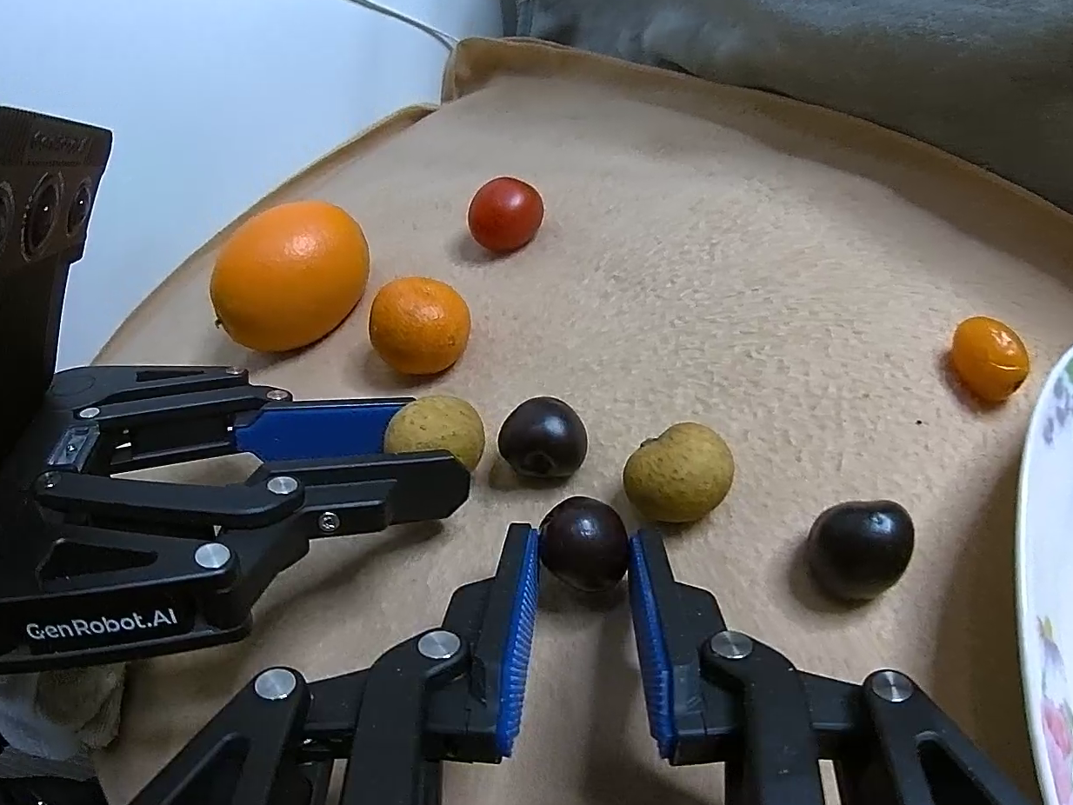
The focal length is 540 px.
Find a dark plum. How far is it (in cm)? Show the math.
Position in the image: (584, 543)
Edge pixels: (566, 587), (603, 502)
Apparent size = √((603 − 566)² + (587 − 502)²) = 93 px
Physical size ≈ 2.1 cm
Distance from the camera = focal length × physical size / apparent size = 540 × 2.1 / 93 = 12.2 cm
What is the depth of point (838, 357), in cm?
15.4
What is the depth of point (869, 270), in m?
0.171
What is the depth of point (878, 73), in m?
0.170
